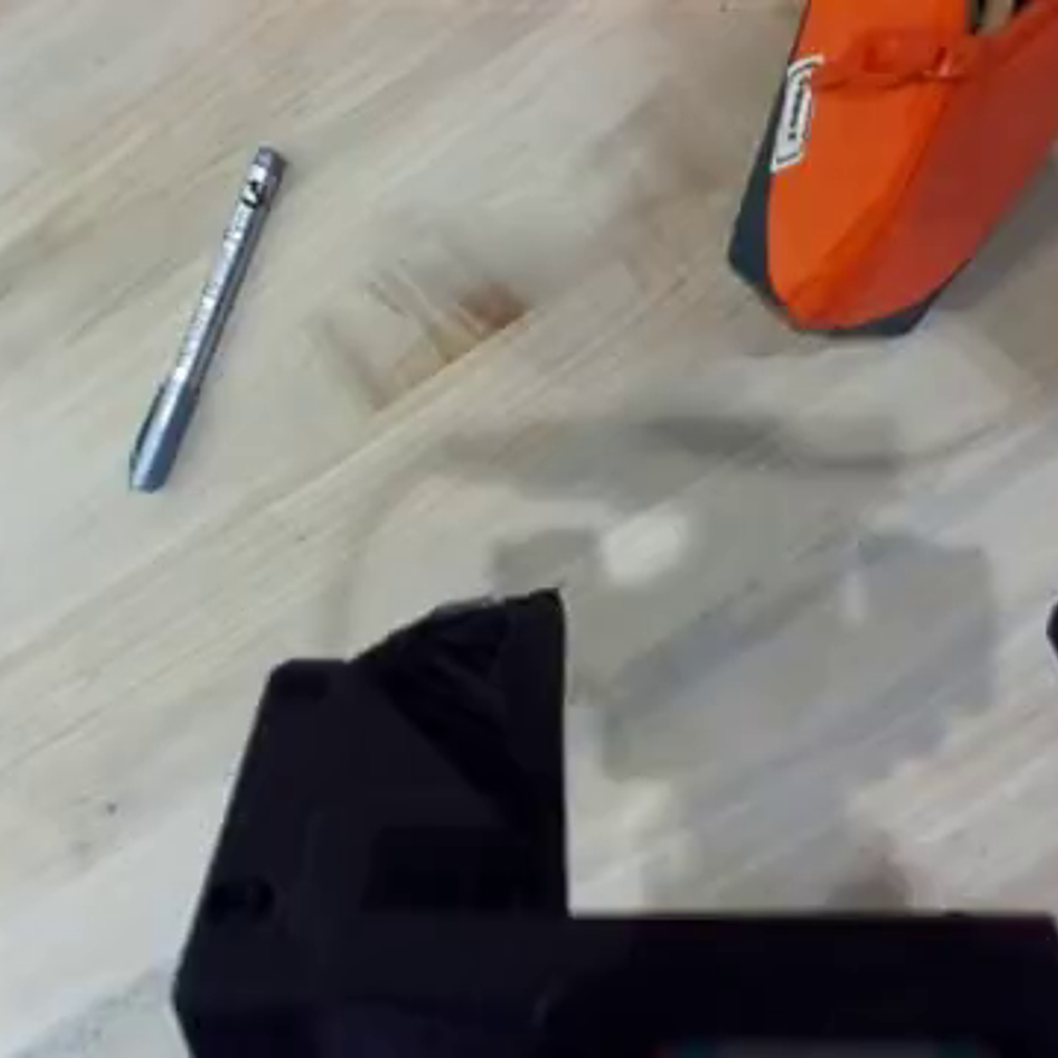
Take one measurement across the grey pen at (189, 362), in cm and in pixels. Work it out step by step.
True size ≈ 14.3 cm
Opposite edges: (139, 488), (275, 150)
Apparent size = √((275 - 139)² + (488 - 150)²) = 364 px
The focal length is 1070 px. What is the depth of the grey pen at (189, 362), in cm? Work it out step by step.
Depth = focal length × true size / apparent size = 1070 × 14.3 / 364 = 42.0 cm
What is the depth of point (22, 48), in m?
0.43
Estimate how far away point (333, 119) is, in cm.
42.3
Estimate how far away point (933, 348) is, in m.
0.41
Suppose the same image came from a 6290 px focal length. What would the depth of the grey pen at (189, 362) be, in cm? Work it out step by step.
Depth = focal length × true size / apparent size = 6290 × 14.3 / 364 = 247.1 cm
